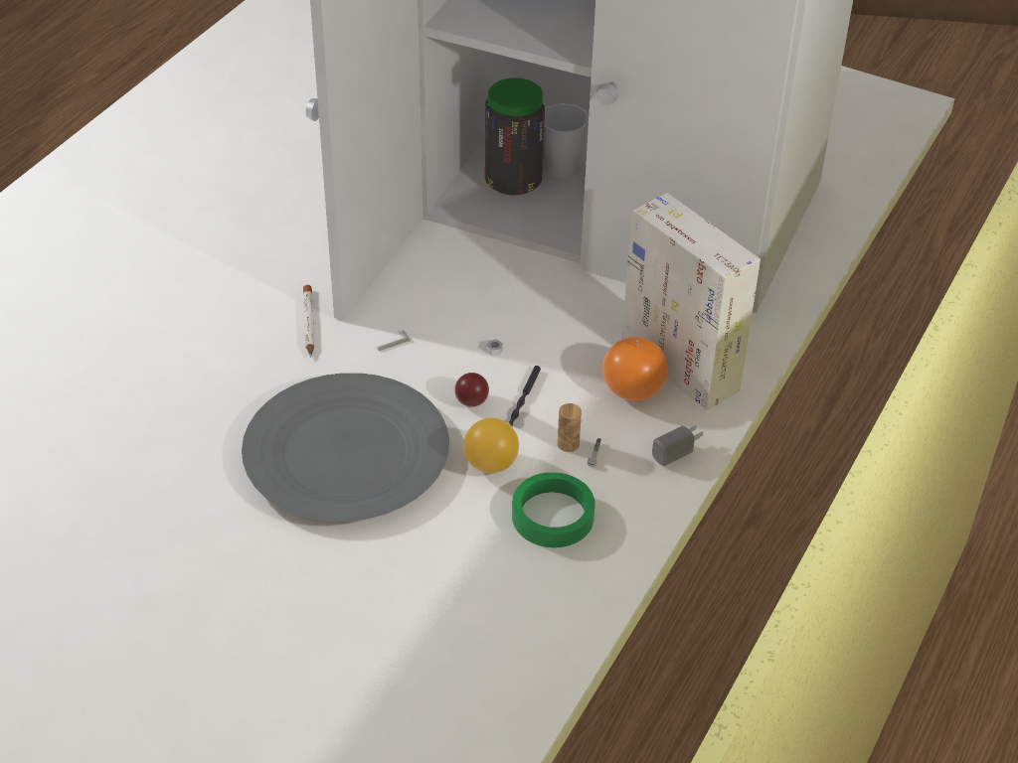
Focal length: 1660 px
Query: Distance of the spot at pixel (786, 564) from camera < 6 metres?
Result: Yep.
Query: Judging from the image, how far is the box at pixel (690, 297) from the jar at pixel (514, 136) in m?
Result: 0.43 metres.
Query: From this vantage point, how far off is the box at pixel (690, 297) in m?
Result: 2.00 metres.
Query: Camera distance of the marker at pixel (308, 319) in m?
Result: 2.17 metres.
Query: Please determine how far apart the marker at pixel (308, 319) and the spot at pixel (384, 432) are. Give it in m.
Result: 0.23 metres.
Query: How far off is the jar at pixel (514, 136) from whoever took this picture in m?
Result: 2.29 metres.
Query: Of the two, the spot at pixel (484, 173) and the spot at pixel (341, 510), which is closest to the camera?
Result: The spot at pixel (341, 510).
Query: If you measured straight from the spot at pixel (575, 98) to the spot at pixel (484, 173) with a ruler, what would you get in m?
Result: 0.21 metres.
